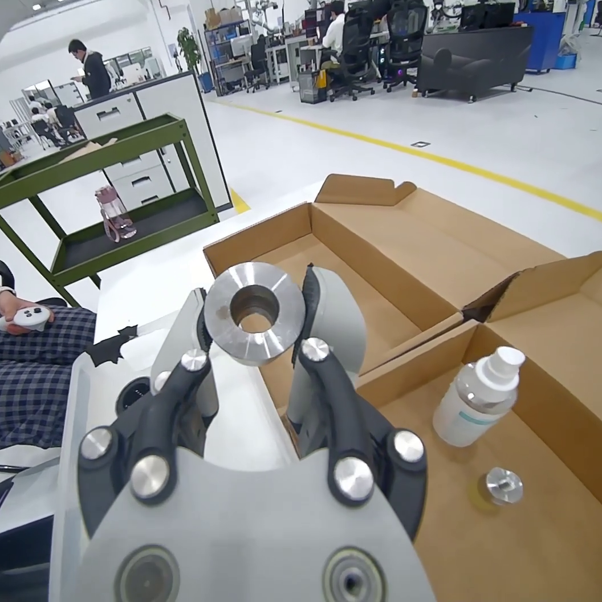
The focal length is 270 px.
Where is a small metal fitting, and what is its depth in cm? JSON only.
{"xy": [504, 485], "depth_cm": 17.9}
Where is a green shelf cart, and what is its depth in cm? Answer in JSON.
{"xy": [85, 165], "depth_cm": 81.3}
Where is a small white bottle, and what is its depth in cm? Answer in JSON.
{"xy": [479, 397], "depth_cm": 18.0}
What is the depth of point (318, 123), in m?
3.250
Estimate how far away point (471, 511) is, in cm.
20.8
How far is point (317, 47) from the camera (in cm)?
390.4
